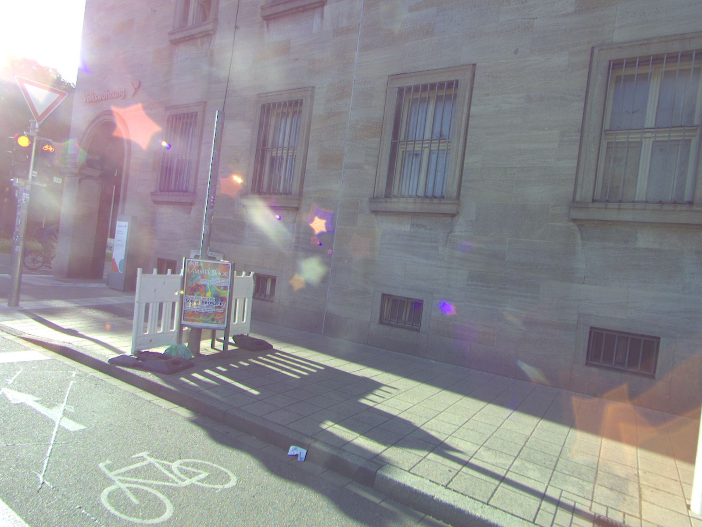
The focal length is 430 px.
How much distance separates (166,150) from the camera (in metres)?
11.5

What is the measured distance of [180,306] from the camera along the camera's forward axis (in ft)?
19.1

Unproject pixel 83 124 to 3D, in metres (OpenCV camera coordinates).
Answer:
(-8.39, -4.18, 13.96)

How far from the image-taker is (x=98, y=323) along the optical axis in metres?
7.73

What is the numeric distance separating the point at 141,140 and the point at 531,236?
10.6m

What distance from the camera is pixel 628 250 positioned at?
227 inches

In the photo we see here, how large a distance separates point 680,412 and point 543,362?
1668mm

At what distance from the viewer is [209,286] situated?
5.84 m

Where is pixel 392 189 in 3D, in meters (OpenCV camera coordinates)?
(0.76, -1.30, 7.98)

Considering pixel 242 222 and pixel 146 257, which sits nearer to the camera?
pixel 242 222

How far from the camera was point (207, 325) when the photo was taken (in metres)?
5.82

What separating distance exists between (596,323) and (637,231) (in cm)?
131

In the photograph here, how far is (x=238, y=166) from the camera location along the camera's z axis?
32.7 feet

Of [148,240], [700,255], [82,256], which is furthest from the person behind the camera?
[82,256]

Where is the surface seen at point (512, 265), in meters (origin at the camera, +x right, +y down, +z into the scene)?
(2.48, 0.02, 6.58)

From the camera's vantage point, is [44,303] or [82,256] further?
[82,256]

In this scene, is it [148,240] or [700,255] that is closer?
[700,255]

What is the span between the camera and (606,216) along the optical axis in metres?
5.86

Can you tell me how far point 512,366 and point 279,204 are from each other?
5.43m

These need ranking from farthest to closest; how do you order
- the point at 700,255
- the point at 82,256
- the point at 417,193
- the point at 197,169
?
the point at 82,256 > the point at 197,169 > the point at 417,193 > the point at 700,255

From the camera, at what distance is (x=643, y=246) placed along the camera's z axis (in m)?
5.67

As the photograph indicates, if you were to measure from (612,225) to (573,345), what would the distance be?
1.68m

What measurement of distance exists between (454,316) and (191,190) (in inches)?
284
